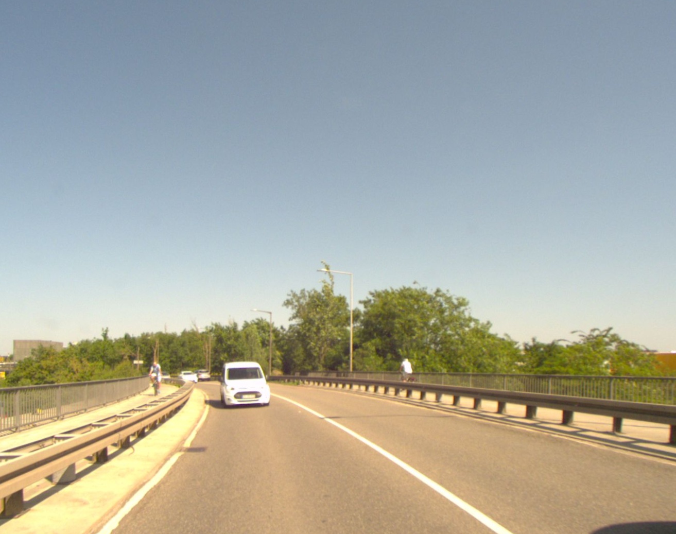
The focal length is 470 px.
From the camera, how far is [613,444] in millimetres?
8639

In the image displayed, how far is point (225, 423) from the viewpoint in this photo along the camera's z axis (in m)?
13.4

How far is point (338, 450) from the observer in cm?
858

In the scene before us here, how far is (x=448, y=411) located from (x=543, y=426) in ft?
12.8

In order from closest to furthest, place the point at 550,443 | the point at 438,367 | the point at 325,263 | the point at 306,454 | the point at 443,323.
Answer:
the point at 306,454
the point at 550,443
the point at 438,367
the point at 443,323
the point at 325,263

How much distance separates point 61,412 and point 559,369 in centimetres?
3755

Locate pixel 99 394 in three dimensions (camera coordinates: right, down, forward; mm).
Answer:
(-8269, 4247, 14951)

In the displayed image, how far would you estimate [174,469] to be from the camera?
7.04m

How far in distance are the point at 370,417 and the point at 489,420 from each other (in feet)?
11.4

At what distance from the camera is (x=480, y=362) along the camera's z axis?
37578 mm

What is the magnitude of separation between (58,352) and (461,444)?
8124 cm

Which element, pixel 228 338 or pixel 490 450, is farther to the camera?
pixel 228 338

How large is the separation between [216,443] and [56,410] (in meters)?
4.84

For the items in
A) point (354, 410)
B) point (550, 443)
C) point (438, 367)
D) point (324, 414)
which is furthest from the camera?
point (438, 367)

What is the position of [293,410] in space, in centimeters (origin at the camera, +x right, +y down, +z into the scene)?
(-160, 515, 1642)

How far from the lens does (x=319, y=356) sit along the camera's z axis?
43.6 meters

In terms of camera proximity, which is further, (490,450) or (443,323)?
(443,323)

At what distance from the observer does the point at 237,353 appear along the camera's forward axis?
64.6 m

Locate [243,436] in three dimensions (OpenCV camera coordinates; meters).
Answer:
(-2.25, 3.98, 10.49)

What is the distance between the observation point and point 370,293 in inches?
1914

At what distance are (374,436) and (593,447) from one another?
13.6 feet

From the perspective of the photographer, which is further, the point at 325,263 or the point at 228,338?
the point at 228,338

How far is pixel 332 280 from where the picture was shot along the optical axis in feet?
149
